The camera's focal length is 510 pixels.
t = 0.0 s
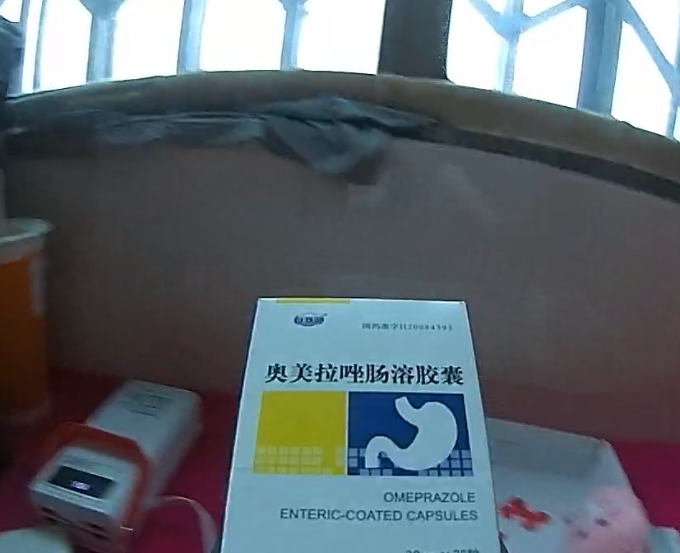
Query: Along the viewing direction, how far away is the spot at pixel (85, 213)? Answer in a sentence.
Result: From the lens, the spot at pixel (85, 213) is about 16.4 inches away.
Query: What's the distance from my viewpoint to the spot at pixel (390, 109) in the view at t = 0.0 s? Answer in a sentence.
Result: From the lens, the spot at pixel (390, 109) in the view at t = 0.0 s is about 15.9 inches away.
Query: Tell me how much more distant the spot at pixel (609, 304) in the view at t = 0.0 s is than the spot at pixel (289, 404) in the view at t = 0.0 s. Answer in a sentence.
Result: With the spot at pixel (289, 404) in the view at t = 0.0 s set to zero depth, the spot at pixel (609, 304) in the view at t = 0.0 s sits at 12.5 inches.
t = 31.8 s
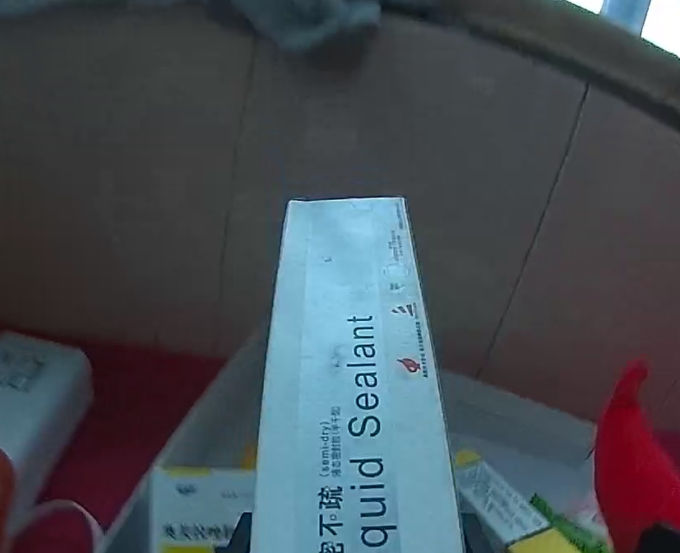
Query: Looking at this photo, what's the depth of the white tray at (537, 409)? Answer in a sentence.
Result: The camera depth at the white tray at (537, 409) is 11.9 inches.
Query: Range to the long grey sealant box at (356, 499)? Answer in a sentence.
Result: The camera sees the long grey sealant box at (356, 499) at a depth of 3.6 inches.
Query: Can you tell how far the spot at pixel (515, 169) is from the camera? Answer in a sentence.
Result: The camera's distance to the spot at pixel (515, 169) comes out to 11.9 inches.
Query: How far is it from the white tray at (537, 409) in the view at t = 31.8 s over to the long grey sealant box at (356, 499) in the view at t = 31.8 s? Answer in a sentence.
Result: The long grey sealant box at (356, 499) in the view at t = 31.8 s lies at a distance from the white tray at (537, 409) in the view at t = 31.8 s of about 9.8 inches.
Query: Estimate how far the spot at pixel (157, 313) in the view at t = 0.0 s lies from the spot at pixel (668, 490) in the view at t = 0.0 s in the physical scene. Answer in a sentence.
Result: Taking depth into account, the spot at pixel (668, 490) in the view at t = 0.0 s and the spot at pixel (157, 313) in the view at t = 0.0 s are 19.6 inches apart.
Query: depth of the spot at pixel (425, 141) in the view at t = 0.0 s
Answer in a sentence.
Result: The range from the camera to the spot at pixel (425, 141) in the view at t = 0.0 s is 15.7 inches.
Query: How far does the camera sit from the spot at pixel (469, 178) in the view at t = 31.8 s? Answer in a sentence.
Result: The image puts the spot at pixel (469, 178) in the view at t = 31.8 s at a depth of 11.9 inches.
